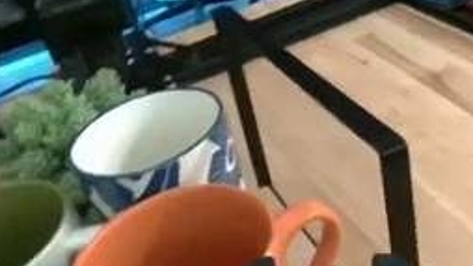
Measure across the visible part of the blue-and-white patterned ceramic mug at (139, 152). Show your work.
True size ≈ 8.2 cm
Endpoints: (72, 169), (228, 130)
Apparent size = √((228 - 72)² + (169 - 130)²) = 161 px
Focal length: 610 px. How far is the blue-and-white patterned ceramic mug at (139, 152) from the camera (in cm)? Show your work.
Depth = focal length × true size / apparent size = 610 × 8.2 / 161 = 31.1 cm
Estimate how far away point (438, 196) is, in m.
0.453
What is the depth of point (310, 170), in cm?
52.1
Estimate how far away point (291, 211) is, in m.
0.272
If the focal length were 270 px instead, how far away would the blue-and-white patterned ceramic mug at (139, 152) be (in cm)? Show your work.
Depth = focal length × true size / apparent size = 270 × 8.2 / 161 = 13.8 cm
